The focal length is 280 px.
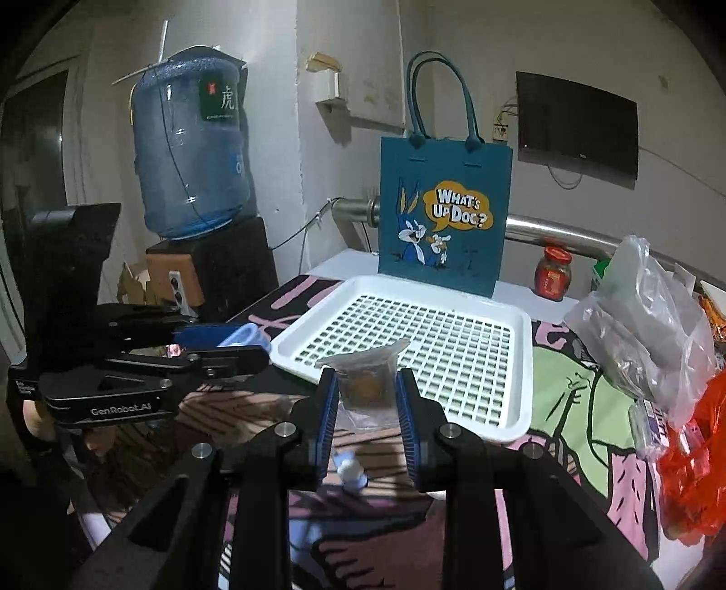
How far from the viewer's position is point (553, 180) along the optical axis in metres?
1.204

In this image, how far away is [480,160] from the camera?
434 millimetres

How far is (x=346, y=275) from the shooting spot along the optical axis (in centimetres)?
61.1

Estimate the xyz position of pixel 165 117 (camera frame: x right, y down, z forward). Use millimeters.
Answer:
(-369, -346, 327)

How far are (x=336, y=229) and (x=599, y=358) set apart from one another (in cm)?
68.4

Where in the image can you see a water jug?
(188, 145)

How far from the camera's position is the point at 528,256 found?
1.458 meters

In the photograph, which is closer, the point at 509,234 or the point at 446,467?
the point at 446,467

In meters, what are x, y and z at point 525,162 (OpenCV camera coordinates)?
(0.911, -0.807, 1.241)

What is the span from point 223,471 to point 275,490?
2.0 centimetres

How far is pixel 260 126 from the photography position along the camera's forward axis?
21.34 inches

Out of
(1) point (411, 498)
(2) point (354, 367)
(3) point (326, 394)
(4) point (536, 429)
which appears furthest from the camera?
(4) point (536, 429)

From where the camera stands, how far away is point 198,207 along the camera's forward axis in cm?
45.6

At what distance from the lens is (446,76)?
3.879 ft

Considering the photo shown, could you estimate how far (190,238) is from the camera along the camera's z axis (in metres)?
0.494

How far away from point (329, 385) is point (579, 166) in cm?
176.1

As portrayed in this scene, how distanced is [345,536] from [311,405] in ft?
0.590

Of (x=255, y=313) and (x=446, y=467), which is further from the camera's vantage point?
(x=255, y=313)
